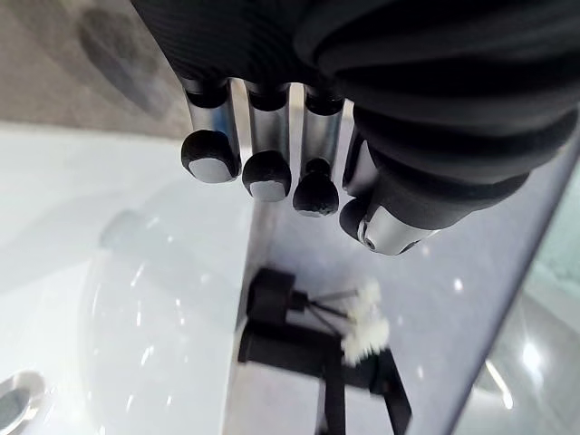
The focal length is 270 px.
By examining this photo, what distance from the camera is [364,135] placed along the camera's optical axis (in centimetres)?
6.8

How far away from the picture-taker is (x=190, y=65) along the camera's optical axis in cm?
7.7

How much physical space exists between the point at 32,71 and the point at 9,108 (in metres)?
0.025

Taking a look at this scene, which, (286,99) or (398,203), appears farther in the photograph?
(286,99)

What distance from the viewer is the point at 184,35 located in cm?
6.6

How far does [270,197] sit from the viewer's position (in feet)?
0.395

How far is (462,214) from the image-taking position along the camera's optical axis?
73 mm

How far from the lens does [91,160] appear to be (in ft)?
0.634

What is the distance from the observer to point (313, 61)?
62 mm

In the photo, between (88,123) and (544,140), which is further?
(88,123)

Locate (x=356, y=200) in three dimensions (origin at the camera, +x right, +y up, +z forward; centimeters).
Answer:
(2.4, 1.0, 11.0)

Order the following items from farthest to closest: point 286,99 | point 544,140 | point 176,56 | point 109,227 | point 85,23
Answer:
point 109,227 → point 85,23 → point 286,99 → point 176,56 → point 544,140

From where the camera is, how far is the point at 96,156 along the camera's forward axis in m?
0.194

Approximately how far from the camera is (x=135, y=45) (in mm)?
187

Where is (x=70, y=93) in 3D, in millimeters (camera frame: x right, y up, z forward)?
(-142, 83, 171)

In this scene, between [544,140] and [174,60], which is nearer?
[544,140]

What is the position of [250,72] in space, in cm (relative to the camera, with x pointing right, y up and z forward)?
(-1.3, 4.3, 7.6)

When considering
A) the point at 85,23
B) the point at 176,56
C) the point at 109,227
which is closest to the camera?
the point at 176,56

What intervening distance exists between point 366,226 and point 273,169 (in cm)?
4.4

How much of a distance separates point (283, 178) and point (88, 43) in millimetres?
163

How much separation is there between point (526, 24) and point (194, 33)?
6.5 centimetres

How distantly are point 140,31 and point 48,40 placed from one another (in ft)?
0.182
